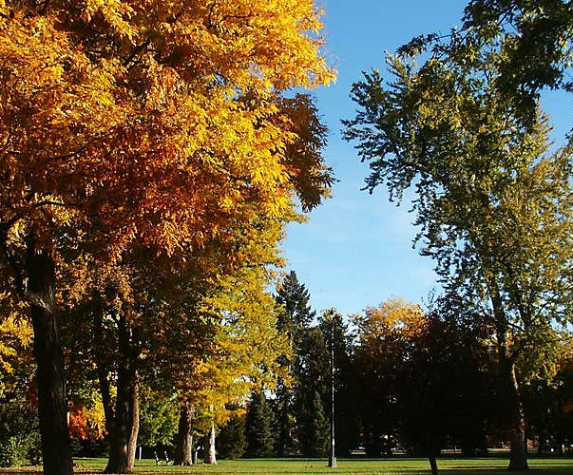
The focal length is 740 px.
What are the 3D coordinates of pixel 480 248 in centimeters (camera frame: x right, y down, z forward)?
(835, 49, 3276)

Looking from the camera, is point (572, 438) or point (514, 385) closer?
point (514, 385)

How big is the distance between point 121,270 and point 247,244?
13.7 feet

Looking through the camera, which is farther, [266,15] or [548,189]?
[548,189]

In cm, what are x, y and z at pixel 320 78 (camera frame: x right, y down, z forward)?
(61, -289, 1366)

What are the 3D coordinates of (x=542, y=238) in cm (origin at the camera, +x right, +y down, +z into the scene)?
(1134, 8, 3392)

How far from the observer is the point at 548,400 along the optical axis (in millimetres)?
61942

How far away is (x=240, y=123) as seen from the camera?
11.6 meters

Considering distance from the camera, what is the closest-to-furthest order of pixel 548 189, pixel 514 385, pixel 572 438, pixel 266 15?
pixel 266 15 < pixel 514 385 < pixel 548 189 < pixel 572 438

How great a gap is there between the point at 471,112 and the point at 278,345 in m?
28.0

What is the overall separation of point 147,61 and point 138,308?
56.6ft

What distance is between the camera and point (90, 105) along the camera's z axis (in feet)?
32.5

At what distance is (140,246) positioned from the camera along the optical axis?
1252 centimetres

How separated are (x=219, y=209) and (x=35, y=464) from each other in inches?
1291

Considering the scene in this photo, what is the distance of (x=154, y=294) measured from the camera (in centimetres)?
2646

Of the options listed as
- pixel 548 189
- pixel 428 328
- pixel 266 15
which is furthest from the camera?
pixel 548 189

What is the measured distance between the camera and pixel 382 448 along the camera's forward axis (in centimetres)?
7228

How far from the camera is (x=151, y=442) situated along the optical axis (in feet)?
174

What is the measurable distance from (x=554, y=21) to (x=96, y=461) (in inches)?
2161

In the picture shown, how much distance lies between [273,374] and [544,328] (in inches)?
550

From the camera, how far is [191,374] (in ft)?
94.2

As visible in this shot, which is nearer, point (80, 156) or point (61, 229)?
point (80, 156)

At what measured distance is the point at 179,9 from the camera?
11.8 metres
